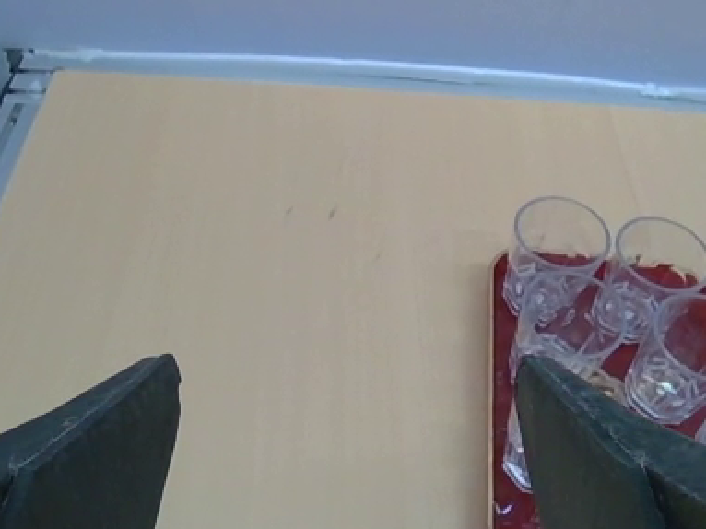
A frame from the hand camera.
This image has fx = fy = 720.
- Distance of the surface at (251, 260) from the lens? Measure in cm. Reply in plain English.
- Around 52.0 cm.
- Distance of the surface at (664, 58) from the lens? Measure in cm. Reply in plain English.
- Around 68.1 cm.
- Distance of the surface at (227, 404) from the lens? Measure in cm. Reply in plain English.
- Around 44.7 cm.
